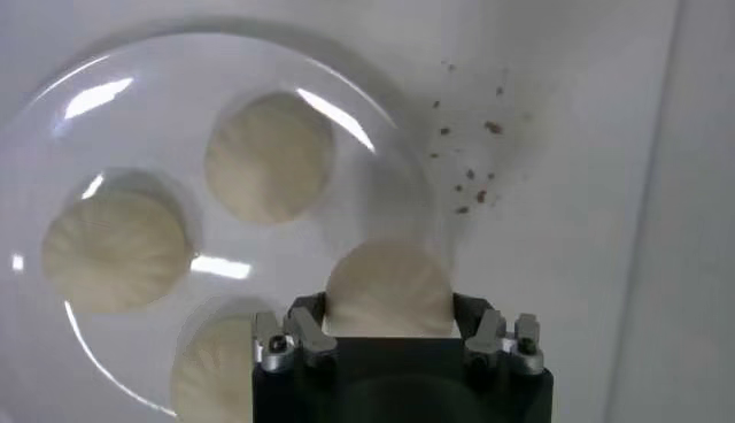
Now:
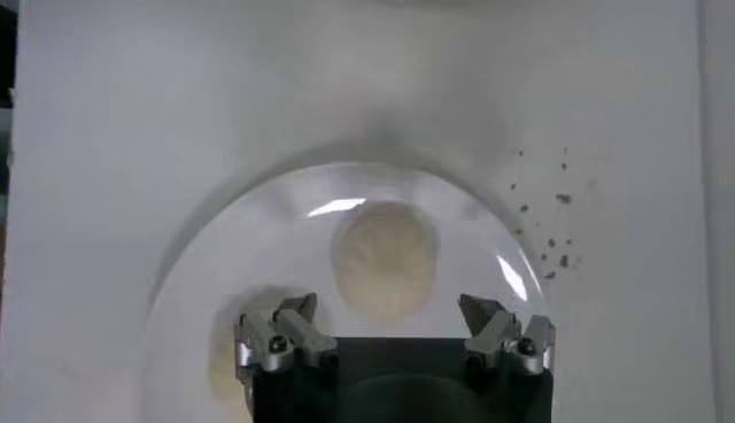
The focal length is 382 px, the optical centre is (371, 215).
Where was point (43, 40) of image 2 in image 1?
out of view
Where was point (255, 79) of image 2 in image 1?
out of view
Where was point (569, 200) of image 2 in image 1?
[498, 130]
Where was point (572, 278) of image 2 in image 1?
[488, 218]
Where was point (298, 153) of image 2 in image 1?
[185, 25]
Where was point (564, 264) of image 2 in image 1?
[480, 200]
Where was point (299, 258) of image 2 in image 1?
[170, 145]
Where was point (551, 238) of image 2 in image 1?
[471, 169]
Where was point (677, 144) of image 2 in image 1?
[633, 87]
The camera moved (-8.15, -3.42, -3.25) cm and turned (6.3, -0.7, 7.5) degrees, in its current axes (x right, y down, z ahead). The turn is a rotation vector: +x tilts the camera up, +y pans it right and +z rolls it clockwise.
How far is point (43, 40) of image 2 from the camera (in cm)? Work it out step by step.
Same point in image 1: out of view, so can't triangulate
Depth by eye ≈ 28.9 cm
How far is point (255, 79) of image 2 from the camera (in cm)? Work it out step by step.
Same point in image 1: out of view, so can't triangulate
Depth by eye ≈ 30.9 cm
